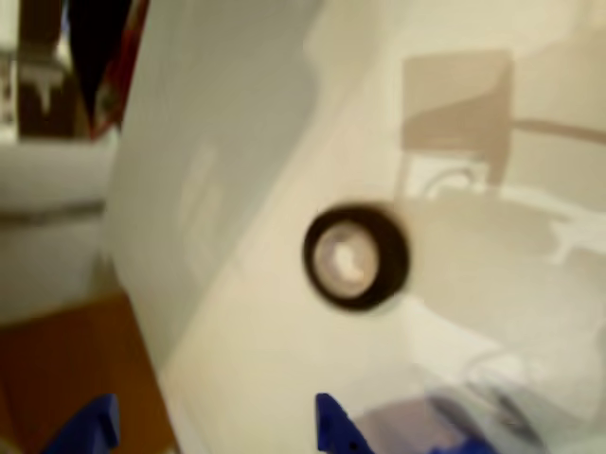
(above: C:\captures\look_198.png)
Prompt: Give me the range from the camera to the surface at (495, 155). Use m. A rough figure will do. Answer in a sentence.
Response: It's about 0.17 m away.

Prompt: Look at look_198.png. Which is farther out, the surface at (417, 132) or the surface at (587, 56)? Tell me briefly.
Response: the surface at (417, 132)

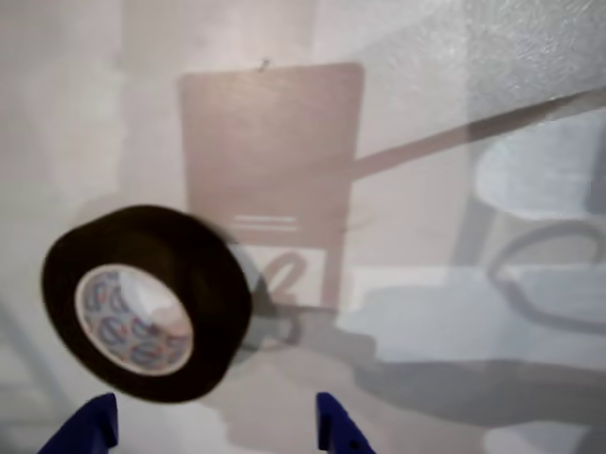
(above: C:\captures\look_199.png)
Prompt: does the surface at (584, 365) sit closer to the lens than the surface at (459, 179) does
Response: nope

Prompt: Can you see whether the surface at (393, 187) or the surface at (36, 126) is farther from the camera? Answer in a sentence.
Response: The surface at (36, 126) lies farther out.

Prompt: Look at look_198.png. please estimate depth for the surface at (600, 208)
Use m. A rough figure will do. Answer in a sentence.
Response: It's about 0.15 m away.

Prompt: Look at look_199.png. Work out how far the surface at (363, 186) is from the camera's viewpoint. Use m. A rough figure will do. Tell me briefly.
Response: 0.12 m, roughly.

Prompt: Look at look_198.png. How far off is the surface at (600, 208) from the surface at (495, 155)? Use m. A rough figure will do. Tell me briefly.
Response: 0.05 m

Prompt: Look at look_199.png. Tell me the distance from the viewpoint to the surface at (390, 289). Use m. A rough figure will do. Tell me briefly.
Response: Roughly 0.14 m from the viewpoint.

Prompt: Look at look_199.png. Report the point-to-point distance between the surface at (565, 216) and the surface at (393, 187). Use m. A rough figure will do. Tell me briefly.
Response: About 0.06 m, straight-line.

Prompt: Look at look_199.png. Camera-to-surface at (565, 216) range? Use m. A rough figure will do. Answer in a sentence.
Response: That's 0.11 m.

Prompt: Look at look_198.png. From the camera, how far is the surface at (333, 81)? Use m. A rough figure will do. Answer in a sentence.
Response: I'd say 0.23 m.

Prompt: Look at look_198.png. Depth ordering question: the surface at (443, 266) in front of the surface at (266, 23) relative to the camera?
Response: yep

